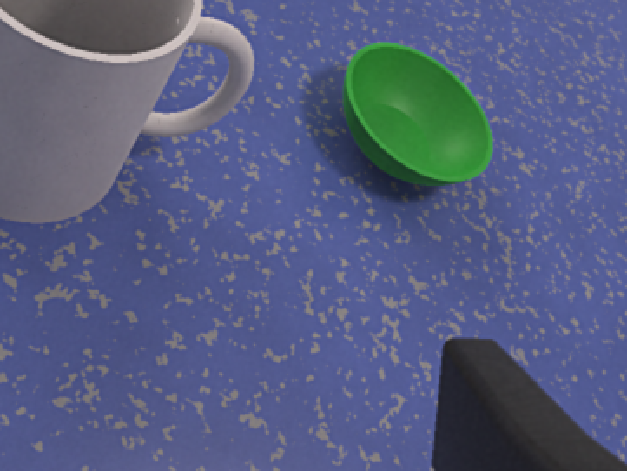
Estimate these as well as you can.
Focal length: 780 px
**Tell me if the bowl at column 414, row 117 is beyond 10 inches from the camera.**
Yes

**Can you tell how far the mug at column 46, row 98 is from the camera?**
9 inches.

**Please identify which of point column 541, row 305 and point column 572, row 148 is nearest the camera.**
Point column 541, row 305 is nearer the lens.

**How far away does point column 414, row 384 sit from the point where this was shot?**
Around 14 inches.

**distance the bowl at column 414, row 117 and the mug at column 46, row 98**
The distance is about 10 inches.

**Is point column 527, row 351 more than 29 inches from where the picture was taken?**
No

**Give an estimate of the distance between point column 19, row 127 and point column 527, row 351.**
Approximately 11 inches.

